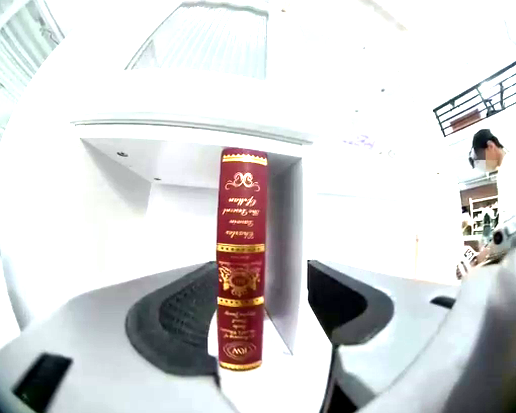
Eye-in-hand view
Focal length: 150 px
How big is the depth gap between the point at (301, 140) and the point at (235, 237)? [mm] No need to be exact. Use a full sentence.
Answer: In this image, the point at (301, 140) is behind the point at (235, 237) by roughly 29 millimetres.
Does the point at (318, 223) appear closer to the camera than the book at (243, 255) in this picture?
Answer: No
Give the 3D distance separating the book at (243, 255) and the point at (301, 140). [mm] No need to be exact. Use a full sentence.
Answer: In the real scene, the book at (243, 255) and the point at (301, 140) are separated by 132 millimetres, point to point.
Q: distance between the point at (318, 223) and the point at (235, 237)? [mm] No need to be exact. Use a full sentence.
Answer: The direct distance between the point at (318, 223) and the point at (235, 237) works out to 364 millimetres.
